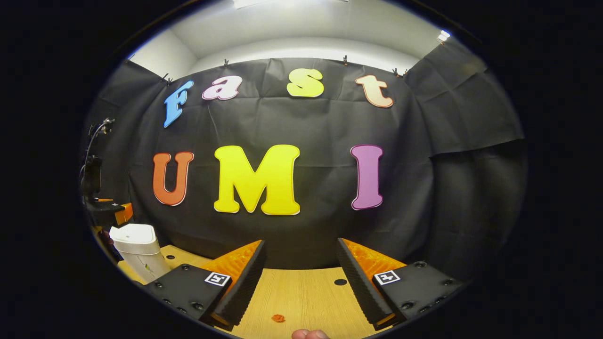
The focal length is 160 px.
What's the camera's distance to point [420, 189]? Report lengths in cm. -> About 56.1 centimeters
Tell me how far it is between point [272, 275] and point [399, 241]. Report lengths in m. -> About 0.626 meters
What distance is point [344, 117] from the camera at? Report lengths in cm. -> About 61.8 centimeters
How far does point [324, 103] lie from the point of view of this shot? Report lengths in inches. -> About 24.8 inches
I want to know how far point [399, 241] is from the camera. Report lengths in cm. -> About 55.1 centimeters
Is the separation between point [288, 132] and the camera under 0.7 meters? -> Yes
